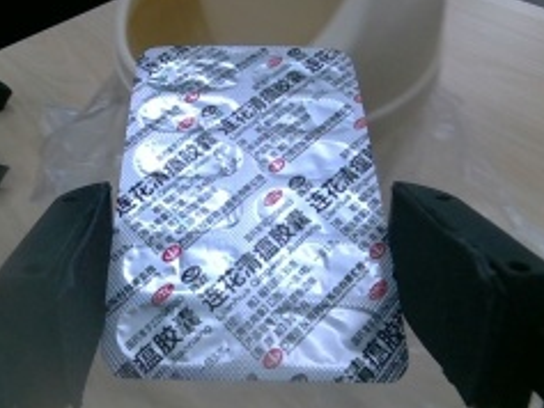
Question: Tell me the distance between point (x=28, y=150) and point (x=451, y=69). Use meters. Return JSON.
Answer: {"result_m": 0.334}

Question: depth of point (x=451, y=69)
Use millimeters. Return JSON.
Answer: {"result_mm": 410}

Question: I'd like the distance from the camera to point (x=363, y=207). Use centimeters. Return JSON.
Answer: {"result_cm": 9.7}

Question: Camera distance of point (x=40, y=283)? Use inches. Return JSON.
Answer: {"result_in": 2.5}

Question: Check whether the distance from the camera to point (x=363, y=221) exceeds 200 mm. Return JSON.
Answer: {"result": false}

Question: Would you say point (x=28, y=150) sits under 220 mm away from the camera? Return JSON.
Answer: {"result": false}

